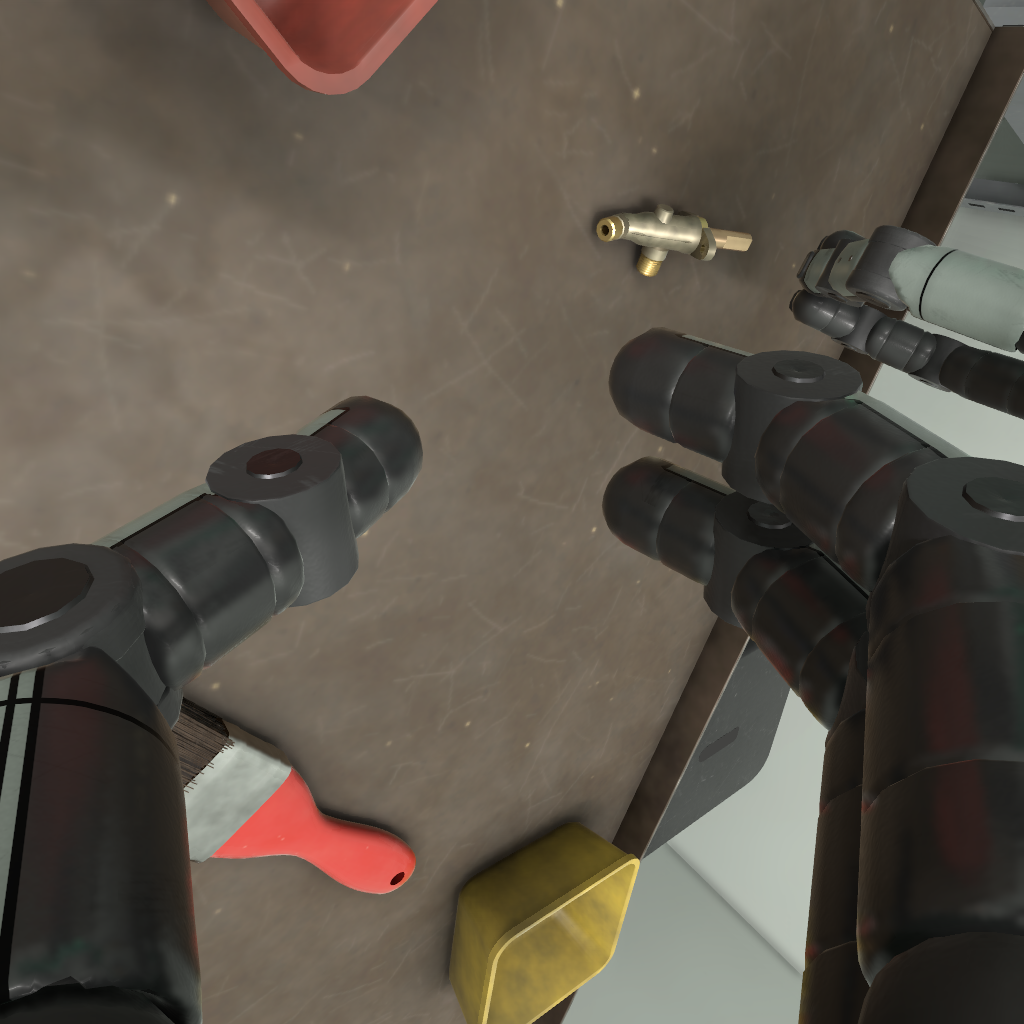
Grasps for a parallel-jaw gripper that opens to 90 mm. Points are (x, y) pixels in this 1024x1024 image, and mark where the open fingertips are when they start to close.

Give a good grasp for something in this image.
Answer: [[646, 176], [678, 265]]

